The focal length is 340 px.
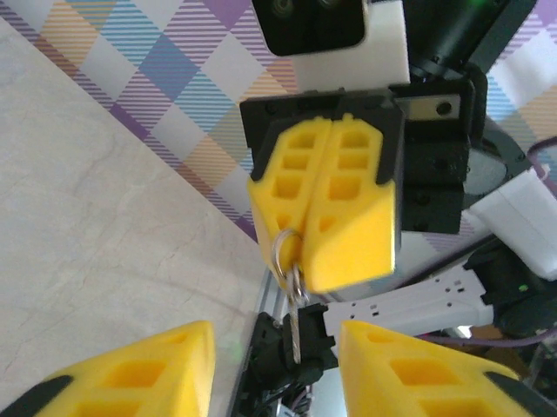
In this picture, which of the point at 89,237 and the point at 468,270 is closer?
the point at 468,270

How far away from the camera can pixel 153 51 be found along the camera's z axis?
0.63 meters

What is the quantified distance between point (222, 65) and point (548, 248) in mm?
555

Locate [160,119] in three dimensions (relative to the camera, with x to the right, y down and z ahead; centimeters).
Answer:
(-23.0, -18.4, 69.3)

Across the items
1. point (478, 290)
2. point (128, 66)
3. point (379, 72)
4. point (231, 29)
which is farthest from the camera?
point (128, 66)

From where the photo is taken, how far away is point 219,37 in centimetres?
60.1

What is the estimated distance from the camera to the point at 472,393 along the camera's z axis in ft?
0.19

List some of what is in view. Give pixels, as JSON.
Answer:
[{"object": "ring", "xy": [285, 252]}, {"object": "key", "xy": [296, 337]}]

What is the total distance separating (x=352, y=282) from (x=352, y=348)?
3.0 centimetres

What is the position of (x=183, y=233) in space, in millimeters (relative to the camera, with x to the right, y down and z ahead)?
(-155, 41, 586)

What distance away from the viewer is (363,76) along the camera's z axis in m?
0.15

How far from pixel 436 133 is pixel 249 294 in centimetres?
51.5

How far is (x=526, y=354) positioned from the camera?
2.89 m

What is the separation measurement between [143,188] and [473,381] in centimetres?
58.5

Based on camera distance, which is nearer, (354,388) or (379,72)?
(354,388)

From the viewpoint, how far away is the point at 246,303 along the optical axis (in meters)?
0.59

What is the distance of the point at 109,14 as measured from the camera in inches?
24.02

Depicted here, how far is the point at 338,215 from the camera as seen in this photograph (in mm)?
100
